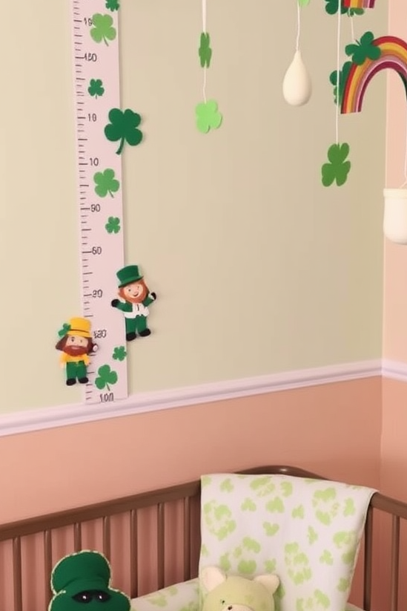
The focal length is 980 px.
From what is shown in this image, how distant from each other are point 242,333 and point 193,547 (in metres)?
0.54

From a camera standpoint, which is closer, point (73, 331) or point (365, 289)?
point (73, 331)

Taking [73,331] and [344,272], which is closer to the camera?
[73,331]

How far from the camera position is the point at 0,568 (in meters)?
2.10

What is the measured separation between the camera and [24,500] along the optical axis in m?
2.13

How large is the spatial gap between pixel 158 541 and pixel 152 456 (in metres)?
0.20

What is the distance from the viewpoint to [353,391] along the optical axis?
2678 millimetres

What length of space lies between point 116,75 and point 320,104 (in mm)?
609

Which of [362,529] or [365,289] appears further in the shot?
[365,289]

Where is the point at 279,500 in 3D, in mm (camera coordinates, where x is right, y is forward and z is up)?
(173, 2224, -446)

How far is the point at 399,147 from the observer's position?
104 inches

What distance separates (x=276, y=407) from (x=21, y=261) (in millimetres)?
819

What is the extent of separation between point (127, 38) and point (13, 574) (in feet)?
3.89

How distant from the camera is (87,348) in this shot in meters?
2.17

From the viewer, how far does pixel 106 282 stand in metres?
2.20

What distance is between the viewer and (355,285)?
2661mm

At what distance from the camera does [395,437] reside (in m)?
2.70

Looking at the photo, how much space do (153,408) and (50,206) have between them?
1.77 feet

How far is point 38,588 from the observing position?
7.02 ft

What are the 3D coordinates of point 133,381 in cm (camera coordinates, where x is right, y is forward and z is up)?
(-16, 227, -18)

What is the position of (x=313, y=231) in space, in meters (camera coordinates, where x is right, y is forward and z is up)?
(0.29, 2.56, 0.19)
